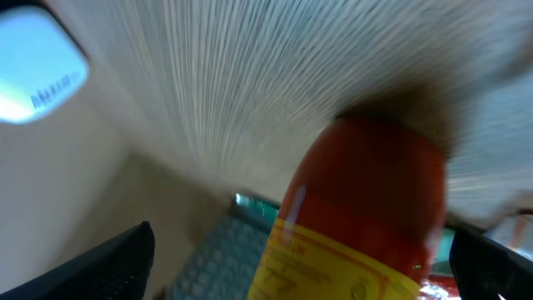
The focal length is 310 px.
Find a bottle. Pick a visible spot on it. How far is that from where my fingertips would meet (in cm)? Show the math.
Where the fingertips would meet: pixel (301, 240), depth ≈ 9.5 cm
Bottle: pixel (355, 236), depth ≈ 9.8 cm
Forward = object depth - fingertip depth = 9.8 - 9.5 = 0.3 cm
Right of the fingertips ≈ 1.7 cm
Down from the fingertips ≈ 0.0 cm
Straight-line distance = √(forward² + right² + down²) = √(0.3² + 1.7² + 0.0²) = 1.7 cm
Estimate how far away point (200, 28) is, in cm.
12.1
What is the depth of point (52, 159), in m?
0.574
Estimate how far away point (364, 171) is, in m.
0.105
